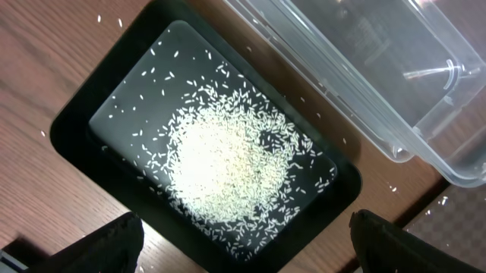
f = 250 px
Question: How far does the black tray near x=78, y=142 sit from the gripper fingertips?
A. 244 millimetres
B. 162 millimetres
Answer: A

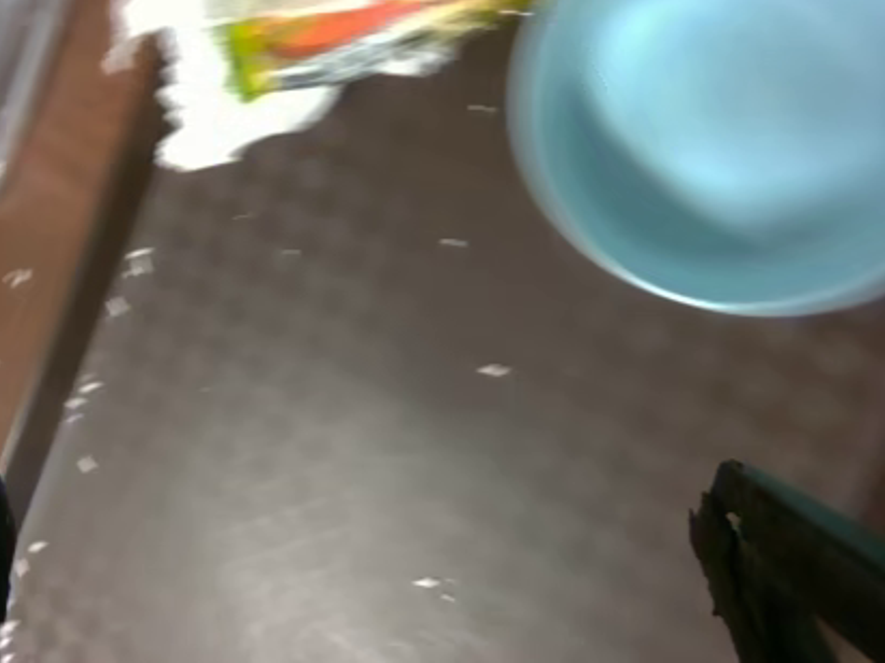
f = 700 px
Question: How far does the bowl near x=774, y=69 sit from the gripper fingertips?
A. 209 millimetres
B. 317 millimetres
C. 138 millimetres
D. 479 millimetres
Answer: A

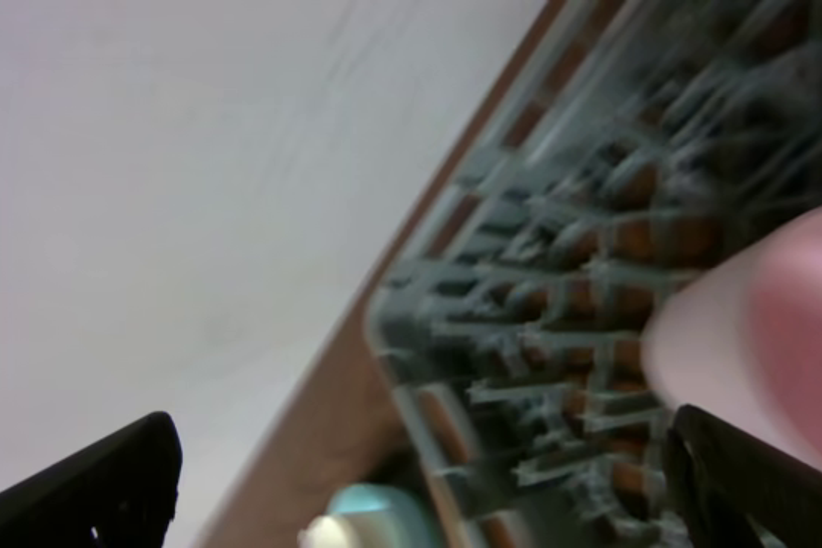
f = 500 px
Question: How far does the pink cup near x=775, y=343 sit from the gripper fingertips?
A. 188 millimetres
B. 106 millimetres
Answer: B

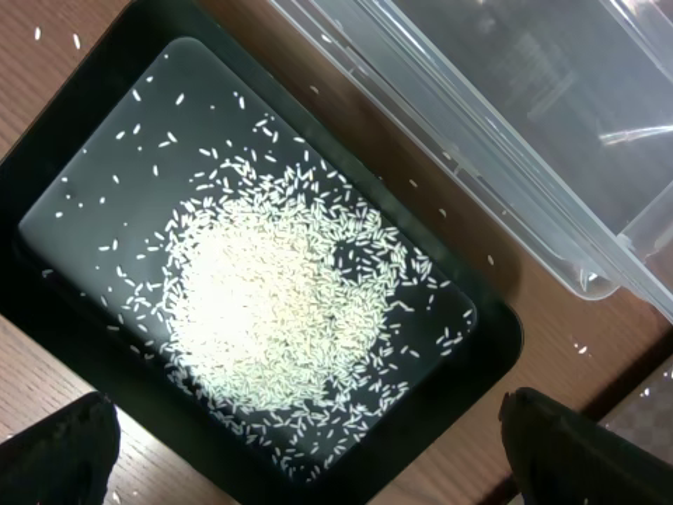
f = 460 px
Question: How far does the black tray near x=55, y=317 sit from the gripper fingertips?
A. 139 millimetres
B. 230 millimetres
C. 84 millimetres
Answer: B

